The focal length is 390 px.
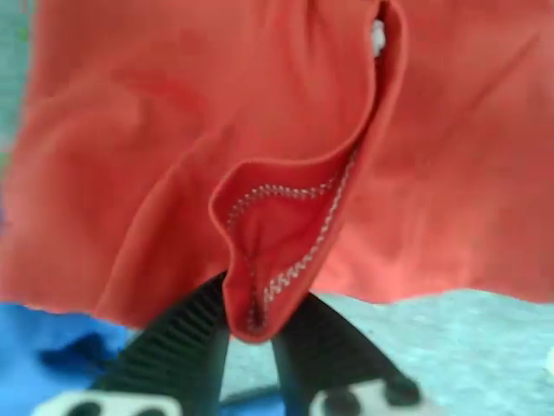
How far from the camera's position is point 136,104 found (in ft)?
0.47

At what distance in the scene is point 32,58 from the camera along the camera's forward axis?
13.9 cm

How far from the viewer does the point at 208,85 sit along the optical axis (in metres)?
0.15

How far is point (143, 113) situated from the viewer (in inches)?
5.72

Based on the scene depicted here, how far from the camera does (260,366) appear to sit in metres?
0.22

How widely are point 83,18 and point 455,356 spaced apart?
0.793ft

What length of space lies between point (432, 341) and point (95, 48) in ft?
0.70

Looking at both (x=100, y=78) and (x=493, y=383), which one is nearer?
(x=100, y=78)

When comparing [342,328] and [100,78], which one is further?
[100,78]

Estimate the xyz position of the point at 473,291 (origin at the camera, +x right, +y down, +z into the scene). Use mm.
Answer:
(103, 43, 205)

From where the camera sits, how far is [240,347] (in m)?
0.21

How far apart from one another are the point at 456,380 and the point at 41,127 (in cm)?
24.6

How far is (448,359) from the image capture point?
0.22 meters

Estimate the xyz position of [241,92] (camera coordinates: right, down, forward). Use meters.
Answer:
(-0.013, -0.044, 0.147)

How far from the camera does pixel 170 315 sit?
10.4cm

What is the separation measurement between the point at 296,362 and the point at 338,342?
0.01 meters

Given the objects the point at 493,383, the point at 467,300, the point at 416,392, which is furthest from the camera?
the point at 493,383

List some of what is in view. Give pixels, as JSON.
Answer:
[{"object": "red shirt", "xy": [286, 173]}]
